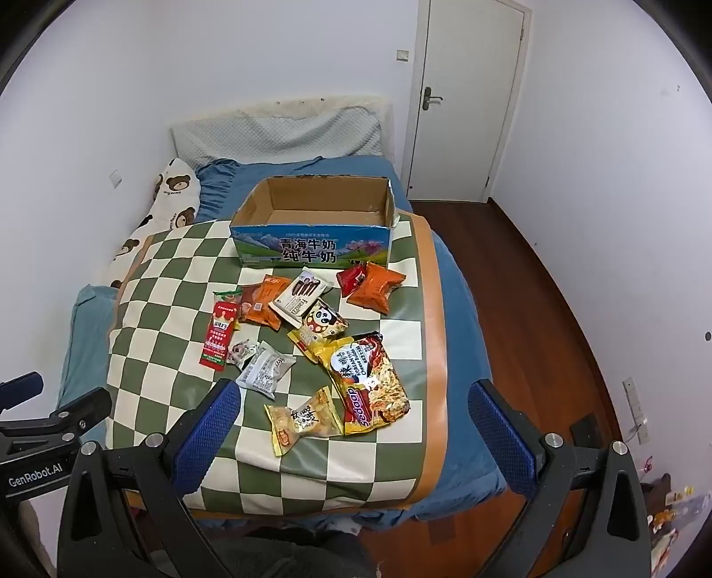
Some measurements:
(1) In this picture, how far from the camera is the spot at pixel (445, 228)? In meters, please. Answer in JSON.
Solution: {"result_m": 2.030}
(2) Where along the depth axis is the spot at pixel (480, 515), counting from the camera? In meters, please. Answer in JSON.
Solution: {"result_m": 0.811}
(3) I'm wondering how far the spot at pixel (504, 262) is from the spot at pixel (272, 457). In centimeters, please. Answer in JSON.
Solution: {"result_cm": 200.4}
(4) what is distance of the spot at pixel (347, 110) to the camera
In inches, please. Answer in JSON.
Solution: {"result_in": 57.9}
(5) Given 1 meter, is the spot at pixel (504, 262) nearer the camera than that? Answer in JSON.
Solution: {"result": false}
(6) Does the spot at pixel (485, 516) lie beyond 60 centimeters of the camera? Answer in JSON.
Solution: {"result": true}
